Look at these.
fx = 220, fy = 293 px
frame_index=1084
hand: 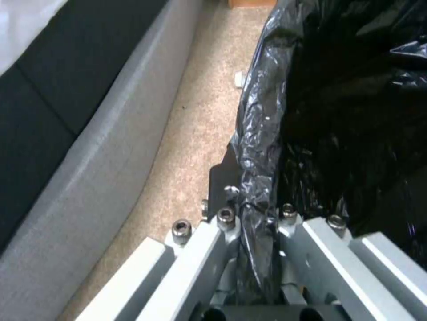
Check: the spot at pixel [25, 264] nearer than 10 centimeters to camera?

no

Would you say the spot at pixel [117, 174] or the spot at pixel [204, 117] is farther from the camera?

the spot at pixel [204, 117]

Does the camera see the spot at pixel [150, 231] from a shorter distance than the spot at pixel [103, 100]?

no

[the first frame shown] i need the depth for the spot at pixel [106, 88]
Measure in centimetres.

43.4 centimeters

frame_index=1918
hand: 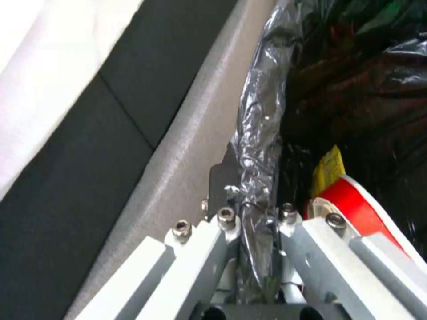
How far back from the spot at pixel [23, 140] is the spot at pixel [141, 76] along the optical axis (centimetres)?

12.1 centimeters

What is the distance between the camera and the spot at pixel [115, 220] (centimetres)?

30.6 centimeters

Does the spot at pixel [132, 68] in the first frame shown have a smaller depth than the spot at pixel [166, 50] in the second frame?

no

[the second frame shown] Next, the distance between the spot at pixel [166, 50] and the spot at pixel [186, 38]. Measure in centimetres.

4.7 centimeters

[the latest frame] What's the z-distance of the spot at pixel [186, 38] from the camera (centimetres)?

35.2 centimeters

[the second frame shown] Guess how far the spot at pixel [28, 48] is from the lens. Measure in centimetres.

15.9 centimeters

